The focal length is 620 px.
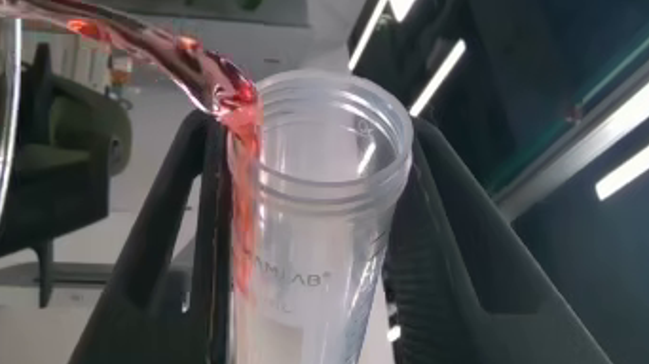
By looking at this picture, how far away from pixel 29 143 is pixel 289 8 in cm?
165.9

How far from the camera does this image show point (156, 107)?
3623 mm

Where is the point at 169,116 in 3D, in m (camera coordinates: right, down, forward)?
(-0.934, -0.395, 3.632)

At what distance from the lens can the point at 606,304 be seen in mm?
3980

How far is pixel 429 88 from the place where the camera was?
551.9 cm

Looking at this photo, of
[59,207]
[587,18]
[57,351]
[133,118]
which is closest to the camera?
[59,207]

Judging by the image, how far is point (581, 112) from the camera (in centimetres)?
364.9

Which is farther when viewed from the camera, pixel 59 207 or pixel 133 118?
pixel 133 118

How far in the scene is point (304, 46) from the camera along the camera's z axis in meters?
3.51

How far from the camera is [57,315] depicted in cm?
288.9

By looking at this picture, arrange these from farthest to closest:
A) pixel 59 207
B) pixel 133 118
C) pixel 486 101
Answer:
1. pixel 486 101
2. pixel 133 118
3. pixel 59 207

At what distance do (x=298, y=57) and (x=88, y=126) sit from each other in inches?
55.19

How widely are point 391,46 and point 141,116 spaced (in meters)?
3.03

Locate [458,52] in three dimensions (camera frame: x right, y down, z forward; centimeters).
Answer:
(108.8, -107.4, 516.8)

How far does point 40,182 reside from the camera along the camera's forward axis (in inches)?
35.51

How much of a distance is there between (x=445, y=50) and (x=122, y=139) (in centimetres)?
341.7

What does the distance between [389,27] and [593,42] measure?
2.24m

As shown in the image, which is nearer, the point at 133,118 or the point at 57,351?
the point at 57,351

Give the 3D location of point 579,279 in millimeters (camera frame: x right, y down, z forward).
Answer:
(1620, 620, 4156)

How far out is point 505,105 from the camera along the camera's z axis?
182.28 inches

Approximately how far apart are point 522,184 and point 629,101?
0.94 metres

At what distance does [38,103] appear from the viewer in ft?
7.89
